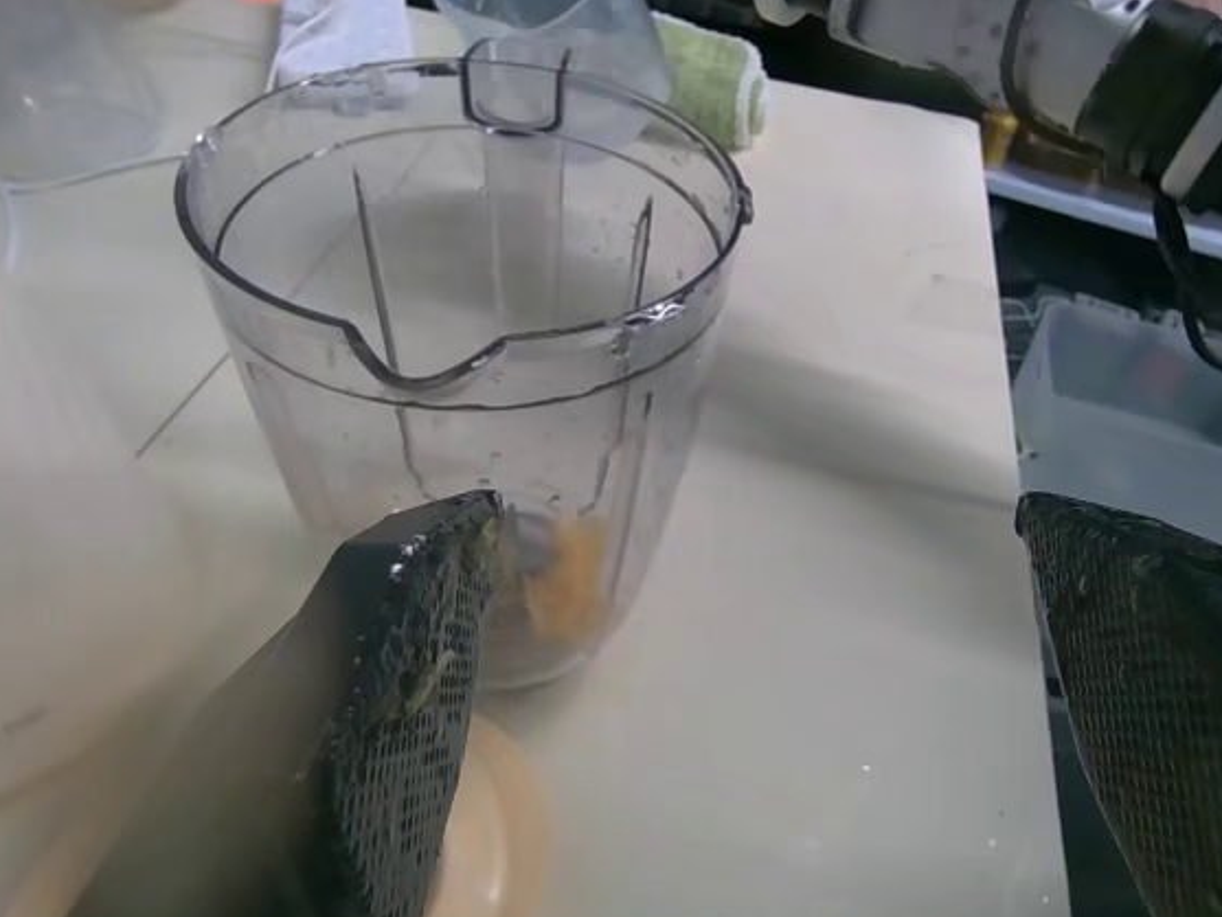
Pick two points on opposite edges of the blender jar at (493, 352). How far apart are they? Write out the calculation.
Actual size ≈ 11.4 cm
Opposite edges: (271, 441), (729, 258)
Size in the image = sqrt((729 - 271)^2 + (441 - 258)^2) = 493 px
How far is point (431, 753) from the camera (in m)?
0.073
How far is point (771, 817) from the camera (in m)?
0.282
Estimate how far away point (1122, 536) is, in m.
0.080
